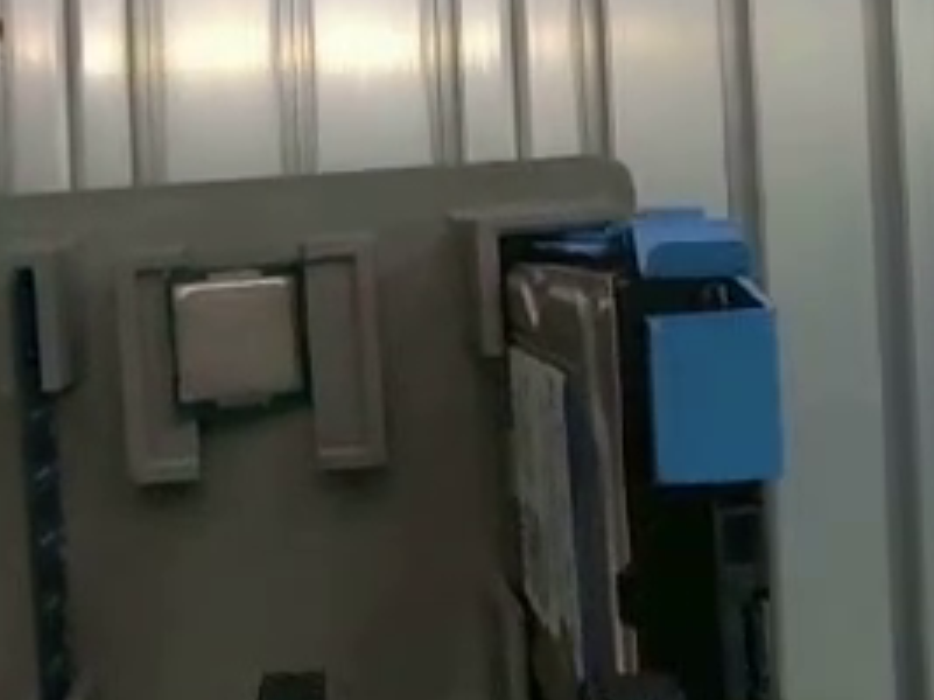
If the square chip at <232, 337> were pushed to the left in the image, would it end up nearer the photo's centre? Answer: no
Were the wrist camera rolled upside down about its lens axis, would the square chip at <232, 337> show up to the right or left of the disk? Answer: right
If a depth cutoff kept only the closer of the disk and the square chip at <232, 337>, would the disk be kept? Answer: yes
